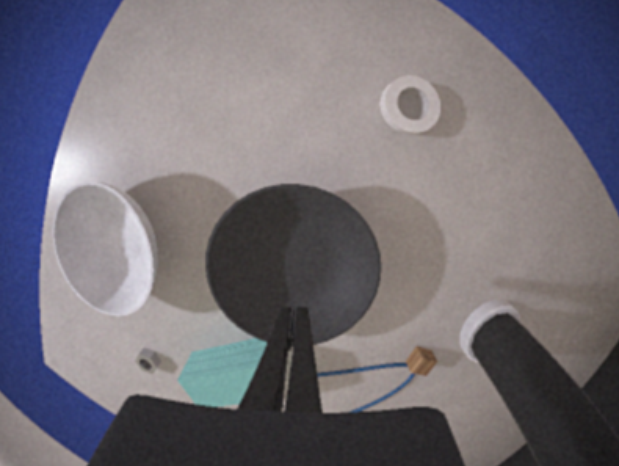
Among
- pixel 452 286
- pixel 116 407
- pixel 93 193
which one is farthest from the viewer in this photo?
pixel 116 407

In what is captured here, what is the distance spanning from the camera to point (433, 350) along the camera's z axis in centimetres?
32.7

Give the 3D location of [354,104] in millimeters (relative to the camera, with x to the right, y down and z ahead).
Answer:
(43, -122, 251)

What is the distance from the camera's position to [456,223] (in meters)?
0.281

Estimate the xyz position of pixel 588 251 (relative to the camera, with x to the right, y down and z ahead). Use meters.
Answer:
(0.425, 0.019, 0.287)

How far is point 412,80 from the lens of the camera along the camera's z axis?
22.5 cm

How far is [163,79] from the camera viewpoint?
24.1cm

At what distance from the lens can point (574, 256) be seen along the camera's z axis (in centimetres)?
29.0

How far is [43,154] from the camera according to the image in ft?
3.618

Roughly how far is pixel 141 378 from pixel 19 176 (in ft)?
6.132

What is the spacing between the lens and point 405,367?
0.335 meters

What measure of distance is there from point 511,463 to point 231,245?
0.823 meters

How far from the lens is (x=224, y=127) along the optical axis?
0.257m

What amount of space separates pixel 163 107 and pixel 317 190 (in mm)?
184

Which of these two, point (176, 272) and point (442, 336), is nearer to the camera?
point (176, 272)

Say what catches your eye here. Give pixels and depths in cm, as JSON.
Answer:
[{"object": "cube", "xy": [420, 361], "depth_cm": 30.0}, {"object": "block", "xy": [221, 372], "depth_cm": 27.2}, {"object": "bowl", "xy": [293, 261], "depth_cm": 29.0}, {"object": "nut", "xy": [151, 356], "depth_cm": 32.0}]

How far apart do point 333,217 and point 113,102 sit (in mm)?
275

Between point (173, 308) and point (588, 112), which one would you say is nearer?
point (173, 308)
